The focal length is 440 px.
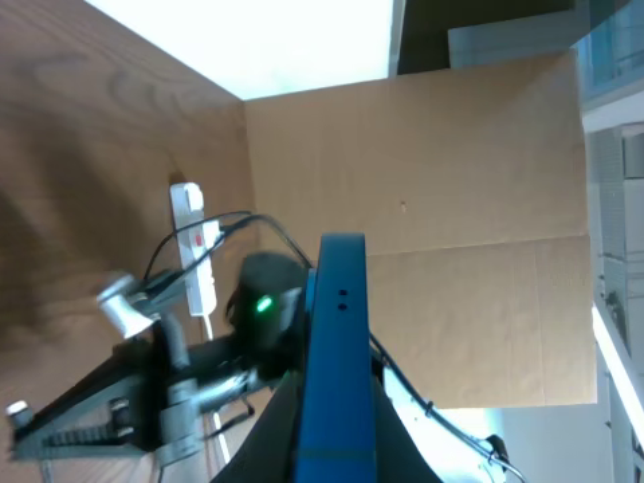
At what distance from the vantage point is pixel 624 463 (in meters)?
3.117

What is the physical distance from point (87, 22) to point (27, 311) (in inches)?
13.30

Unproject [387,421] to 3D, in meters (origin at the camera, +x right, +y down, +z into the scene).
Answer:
(0.010, 0.029, 0.070)

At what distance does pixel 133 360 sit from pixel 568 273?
934mm

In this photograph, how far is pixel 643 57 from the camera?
2.560m

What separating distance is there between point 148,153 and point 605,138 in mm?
3208

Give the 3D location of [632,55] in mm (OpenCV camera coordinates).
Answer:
(1934, -1158, 2626)

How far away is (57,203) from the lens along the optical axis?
432 mm

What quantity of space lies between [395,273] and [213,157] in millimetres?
477

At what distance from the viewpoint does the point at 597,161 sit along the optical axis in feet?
9.780

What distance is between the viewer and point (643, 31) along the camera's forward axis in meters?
2.555

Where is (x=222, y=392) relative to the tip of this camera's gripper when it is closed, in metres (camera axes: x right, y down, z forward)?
(-0.081, 0.086, 0.252)

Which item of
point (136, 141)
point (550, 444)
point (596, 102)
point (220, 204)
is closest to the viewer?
point (136, 141)

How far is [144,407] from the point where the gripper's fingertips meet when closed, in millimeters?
266

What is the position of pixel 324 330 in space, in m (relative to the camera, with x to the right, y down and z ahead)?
(0.000, 0.018, 0.088)

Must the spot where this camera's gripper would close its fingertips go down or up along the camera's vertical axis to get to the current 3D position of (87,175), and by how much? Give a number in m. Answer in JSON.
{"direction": "up", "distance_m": 0.106}

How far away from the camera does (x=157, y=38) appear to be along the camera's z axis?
2.098 feet

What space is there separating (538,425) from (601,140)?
84.48 inches

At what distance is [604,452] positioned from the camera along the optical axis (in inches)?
124.93

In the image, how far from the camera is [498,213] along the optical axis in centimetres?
96.4

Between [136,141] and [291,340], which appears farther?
[136,141]

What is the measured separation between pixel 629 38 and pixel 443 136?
2.572 meters

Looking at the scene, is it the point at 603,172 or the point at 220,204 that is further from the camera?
the point at 603,172

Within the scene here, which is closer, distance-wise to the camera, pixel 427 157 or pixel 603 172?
pixel 427 157

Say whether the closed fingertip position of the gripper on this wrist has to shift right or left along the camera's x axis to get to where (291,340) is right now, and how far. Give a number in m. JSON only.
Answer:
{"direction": "left", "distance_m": 0.027}

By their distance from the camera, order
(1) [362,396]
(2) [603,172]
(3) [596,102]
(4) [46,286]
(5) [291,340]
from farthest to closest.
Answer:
(2) [603,172] > (3) [596,102] > (4) [46,286] > (5) [291,340] > (1) [362,396]

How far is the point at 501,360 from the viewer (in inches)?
39.29
